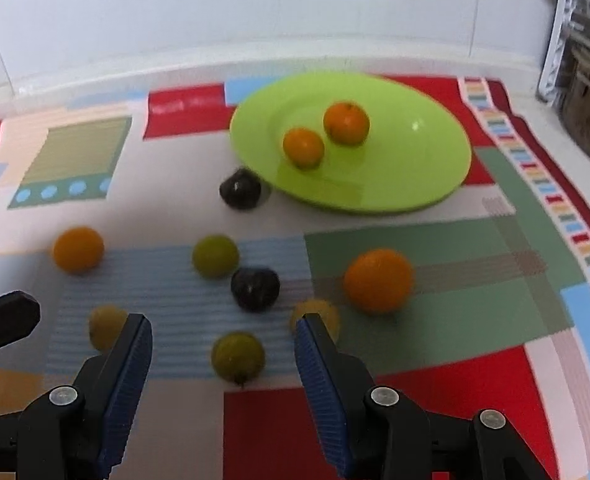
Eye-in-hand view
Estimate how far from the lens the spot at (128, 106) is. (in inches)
14.6
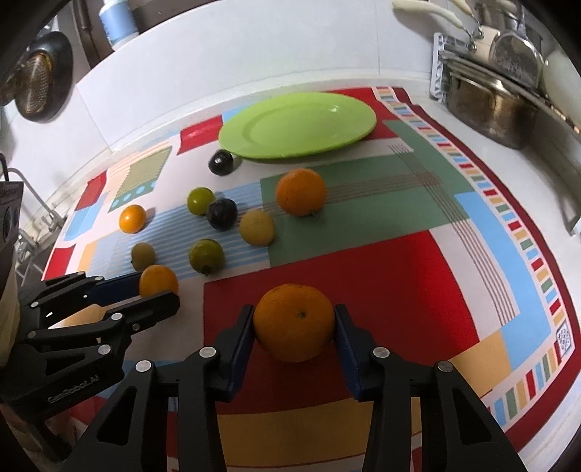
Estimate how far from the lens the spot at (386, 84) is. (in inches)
12.5
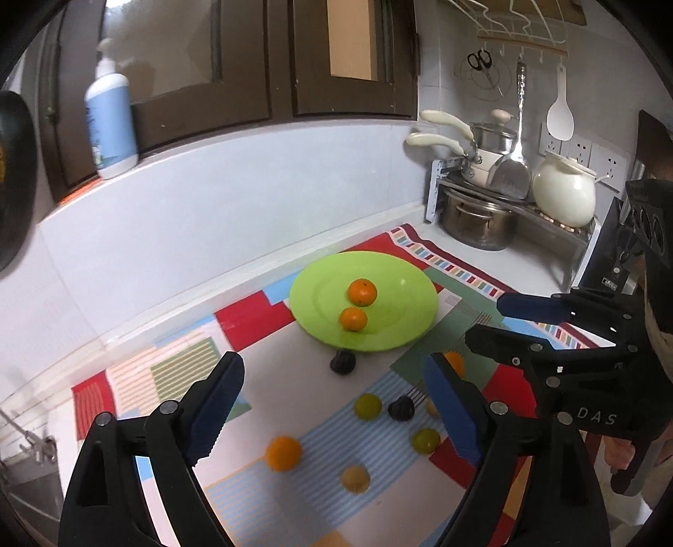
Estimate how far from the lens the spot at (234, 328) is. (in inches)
13.5
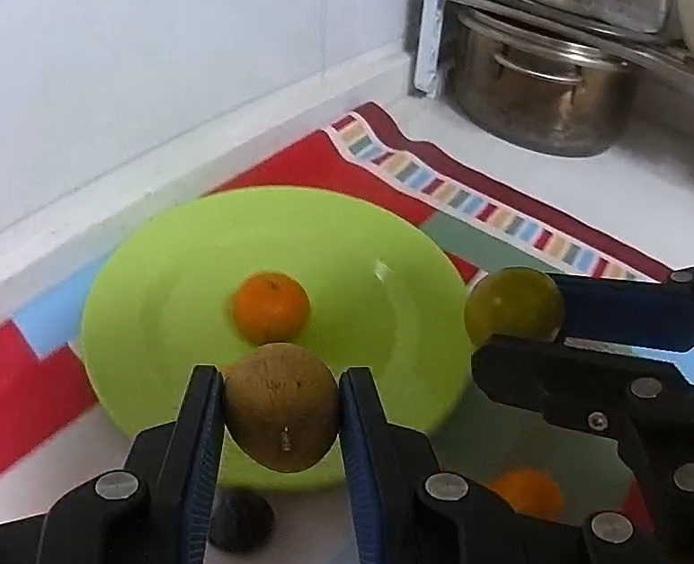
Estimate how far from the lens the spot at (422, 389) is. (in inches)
10.8
